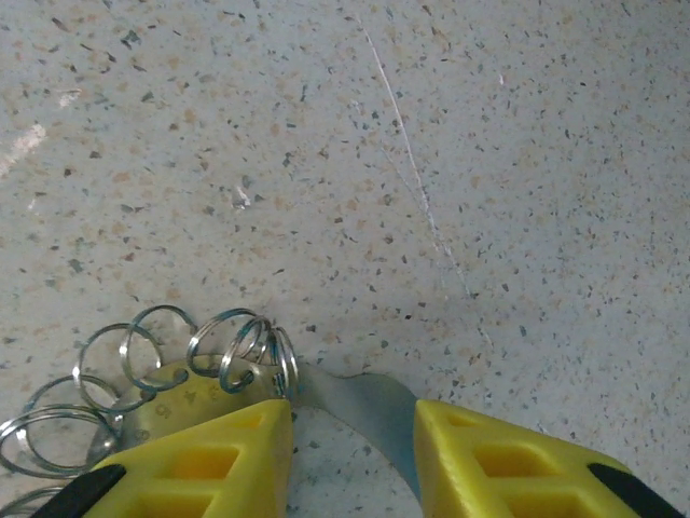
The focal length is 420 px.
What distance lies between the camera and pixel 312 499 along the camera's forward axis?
13.0cm

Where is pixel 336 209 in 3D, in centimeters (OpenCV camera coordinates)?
(-0.3, -1.8, 14.3)

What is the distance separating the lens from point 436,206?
158 millimetres

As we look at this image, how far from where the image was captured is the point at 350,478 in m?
0.135

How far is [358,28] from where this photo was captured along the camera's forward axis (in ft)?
0.503

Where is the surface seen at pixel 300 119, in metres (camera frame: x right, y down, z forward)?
(-0.016, -0.048, 0.141)

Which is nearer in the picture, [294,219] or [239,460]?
[239,460]

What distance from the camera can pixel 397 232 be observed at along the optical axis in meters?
0.151

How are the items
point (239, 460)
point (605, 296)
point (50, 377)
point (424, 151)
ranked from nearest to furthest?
point (239, 460), point (50, 377), point (424, 151), point (605, 296)

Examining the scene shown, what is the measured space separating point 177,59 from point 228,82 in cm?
1.6

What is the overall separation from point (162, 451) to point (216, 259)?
0.067m

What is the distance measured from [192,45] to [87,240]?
0.221ft

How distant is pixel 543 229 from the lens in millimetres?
177

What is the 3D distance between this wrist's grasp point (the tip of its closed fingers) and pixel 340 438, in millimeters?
48

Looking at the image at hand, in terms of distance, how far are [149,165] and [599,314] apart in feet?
0.614

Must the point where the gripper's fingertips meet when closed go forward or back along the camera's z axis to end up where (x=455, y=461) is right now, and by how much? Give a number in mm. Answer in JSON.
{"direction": "back", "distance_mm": 29}

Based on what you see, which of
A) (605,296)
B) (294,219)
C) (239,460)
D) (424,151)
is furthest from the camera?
(605,296)

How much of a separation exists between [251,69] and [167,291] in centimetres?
7.6

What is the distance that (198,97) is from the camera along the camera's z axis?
0.130 meters

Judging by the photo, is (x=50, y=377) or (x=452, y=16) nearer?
(x=50, y=377)

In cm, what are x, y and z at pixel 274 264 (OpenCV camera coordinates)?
(-2.3, 0.0, 13.3)

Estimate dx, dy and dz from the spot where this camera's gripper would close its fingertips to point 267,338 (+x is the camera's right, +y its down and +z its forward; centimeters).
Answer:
(-2.6, -1.2, 3.7)

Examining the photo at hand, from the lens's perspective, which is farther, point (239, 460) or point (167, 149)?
point (167, 149)

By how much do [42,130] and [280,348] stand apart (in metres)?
0.090

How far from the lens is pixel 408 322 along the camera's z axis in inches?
5.86

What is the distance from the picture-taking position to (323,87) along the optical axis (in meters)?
0.146

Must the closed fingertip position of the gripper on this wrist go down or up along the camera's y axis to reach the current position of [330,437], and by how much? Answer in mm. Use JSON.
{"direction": "down", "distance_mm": 21}
